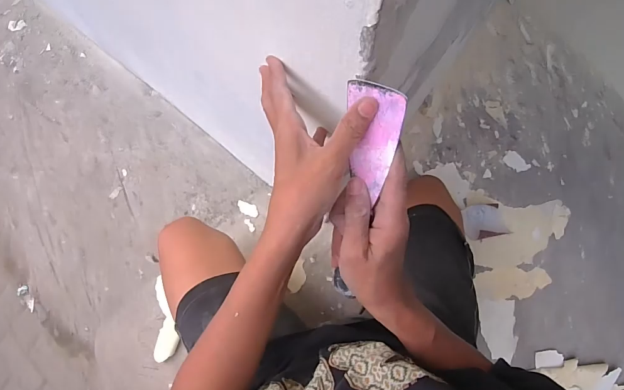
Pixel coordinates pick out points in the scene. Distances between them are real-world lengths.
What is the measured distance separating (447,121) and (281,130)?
65.2 centimetres

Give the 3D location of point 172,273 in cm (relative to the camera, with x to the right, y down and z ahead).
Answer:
(-22.4, 12.5, 58.5)

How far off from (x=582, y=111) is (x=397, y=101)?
90.3 cm

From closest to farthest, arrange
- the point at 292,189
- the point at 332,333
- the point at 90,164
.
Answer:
the point at 292,189 < the point at 332,333 < the point at 90,164

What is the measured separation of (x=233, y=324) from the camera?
301 mm

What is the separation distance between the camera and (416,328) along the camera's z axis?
0.328 meters

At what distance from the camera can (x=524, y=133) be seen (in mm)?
834

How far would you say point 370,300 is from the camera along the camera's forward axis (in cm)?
31.6

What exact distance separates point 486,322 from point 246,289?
669 mm

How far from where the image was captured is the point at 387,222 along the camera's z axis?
297mm

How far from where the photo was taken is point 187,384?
30.7cm

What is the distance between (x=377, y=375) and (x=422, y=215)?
0.402m

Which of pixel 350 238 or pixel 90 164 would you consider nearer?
pixel 350 238

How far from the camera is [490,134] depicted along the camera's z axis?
836 millimetres

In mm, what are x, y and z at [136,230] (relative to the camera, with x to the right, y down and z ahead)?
(-428, 84, 875)

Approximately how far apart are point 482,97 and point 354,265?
728 millimetres

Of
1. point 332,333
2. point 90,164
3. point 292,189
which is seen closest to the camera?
point 292,189

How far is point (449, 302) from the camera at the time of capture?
21.47 inches

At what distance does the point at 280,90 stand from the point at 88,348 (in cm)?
88.3

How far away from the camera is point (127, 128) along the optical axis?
0.922m

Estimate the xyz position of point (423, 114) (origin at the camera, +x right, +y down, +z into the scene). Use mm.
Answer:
(252, -182, 834)

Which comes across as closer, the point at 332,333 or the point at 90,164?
the point at 332,333
